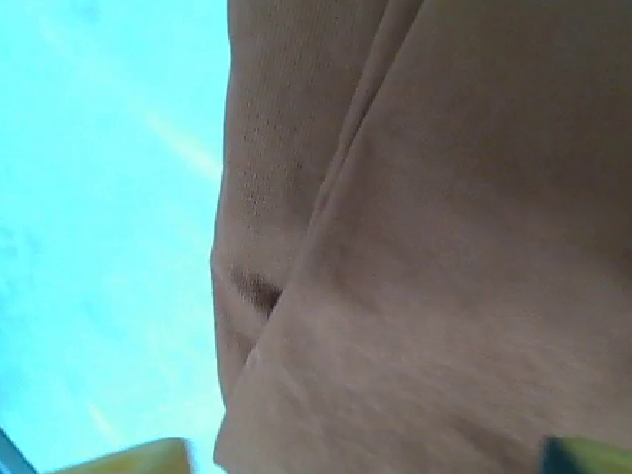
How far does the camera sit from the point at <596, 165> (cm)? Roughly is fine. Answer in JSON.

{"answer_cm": 11}

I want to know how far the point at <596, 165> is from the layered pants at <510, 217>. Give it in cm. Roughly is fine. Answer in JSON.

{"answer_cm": 2}

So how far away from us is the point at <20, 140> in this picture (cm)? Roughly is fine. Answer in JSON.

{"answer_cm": 23}

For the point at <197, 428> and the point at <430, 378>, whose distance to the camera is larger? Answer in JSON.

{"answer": "point at <197, 428>"}

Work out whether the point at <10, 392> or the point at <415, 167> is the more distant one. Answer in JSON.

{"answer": "point at <10, 392>"}

